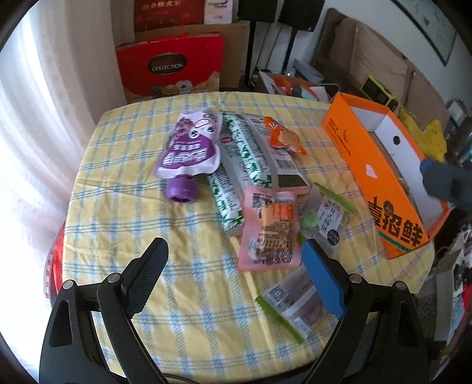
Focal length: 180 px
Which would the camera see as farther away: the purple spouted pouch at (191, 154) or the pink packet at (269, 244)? The purple spouted pouch
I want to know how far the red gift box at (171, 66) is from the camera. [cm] Around 41.9 cm
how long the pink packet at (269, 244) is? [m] Around 0.076 m
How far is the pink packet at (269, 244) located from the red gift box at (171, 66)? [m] Around 0.535 m
